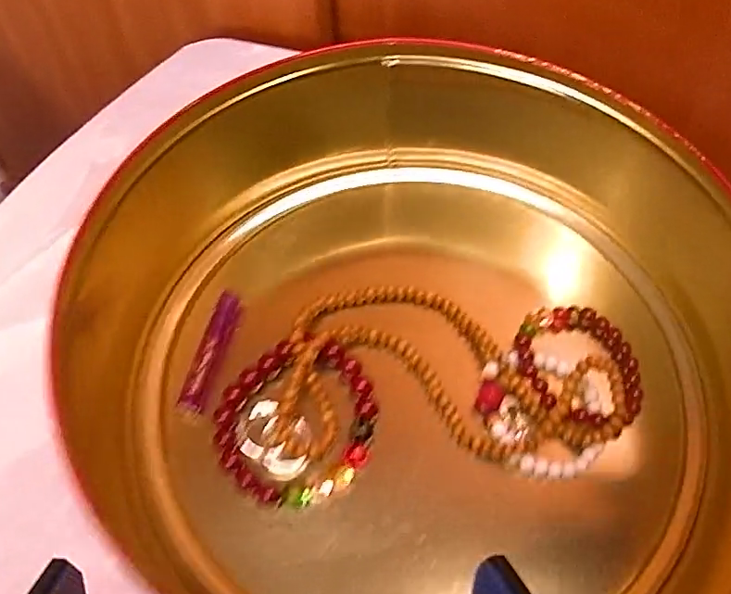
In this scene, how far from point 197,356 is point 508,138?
190mm

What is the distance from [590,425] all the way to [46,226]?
0.310 meters

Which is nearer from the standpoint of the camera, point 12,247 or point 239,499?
point 239,499

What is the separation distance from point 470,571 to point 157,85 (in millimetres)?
373

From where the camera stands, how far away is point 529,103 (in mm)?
264

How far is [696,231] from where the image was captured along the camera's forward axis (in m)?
0.229

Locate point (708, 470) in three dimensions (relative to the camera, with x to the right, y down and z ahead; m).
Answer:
(0.152, 0.064, 0.207)

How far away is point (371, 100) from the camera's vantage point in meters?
0.279

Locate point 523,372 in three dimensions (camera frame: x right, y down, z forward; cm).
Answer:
(6.7, 3.0, 23.3)

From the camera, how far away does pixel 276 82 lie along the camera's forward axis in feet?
0.813

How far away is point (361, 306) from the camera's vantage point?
260mm

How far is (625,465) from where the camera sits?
215mm

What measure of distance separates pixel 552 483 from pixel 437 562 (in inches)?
2.25

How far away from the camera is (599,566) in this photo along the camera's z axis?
0.192m

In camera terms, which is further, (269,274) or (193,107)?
(269,274)

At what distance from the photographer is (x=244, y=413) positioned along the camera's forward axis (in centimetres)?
22.4

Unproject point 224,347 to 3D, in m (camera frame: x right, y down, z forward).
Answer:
(-0.062, 0.022, 0.245)

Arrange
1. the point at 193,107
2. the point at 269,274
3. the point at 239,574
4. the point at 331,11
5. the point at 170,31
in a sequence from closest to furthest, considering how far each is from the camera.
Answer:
1. the point at 239,574
2. the point at 193,107
3. the point at 269,274
4. the point at 331,11
5. the point at 170,31

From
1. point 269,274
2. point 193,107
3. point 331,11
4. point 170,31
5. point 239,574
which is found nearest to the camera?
point 239,574

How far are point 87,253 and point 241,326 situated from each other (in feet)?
0.279

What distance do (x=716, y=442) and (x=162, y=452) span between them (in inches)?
9.38

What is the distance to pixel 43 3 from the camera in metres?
0.501

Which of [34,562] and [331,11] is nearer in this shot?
[34,562]
